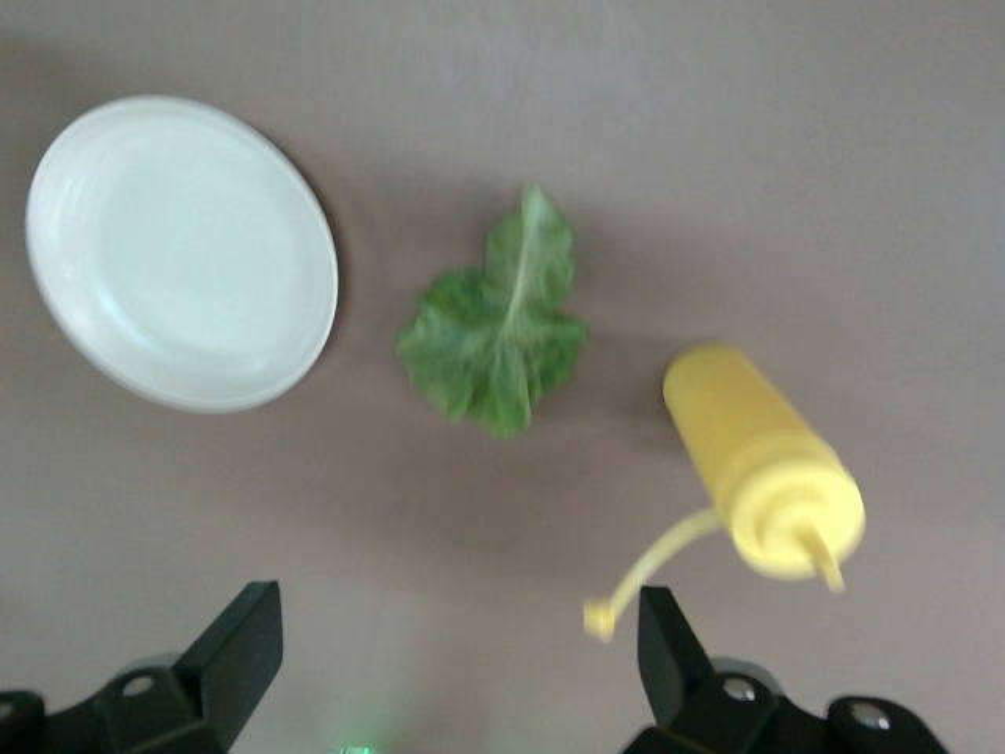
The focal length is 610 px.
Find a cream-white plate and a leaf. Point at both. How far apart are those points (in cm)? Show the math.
Cream-white plate: at (182, 250), depth ~ 40.5 cm
Leaf: at (490, 344), depth ~ 40.9 cm
Gap across the image ~ 21.6 cm
Depth gap = 40.9 - 40.5 = 0.4 cm
Total distance = sqrt(gap across the image**2 + depth gap**2) = sqrt(21.6**2 + 0.4**2) = 21.6 cm
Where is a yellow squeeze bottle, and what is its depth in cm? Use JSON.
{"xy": [787, 501], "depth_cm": 27.4}
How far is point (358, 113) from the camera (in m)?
0.374
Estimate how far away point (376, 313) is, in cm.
42.3
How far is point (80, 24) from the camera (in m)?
0.360
